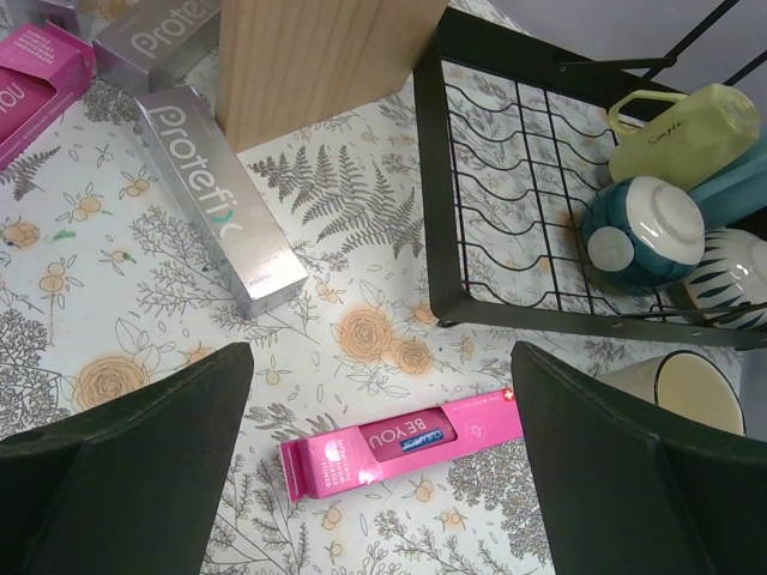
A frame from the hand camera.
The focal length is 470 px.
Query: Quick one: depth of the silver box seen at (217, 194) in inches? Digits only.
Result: 12.5
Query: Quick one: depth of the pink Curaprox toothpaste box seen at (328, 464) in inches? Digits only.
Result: 11.2
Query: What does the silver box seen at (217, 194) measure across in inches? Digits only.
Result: 2.0
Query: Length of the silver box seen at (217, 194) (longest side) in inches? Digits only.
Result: 6.7
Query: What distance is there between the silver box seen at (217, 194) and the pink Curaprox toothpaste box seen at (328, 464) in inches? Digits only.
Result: 7.5
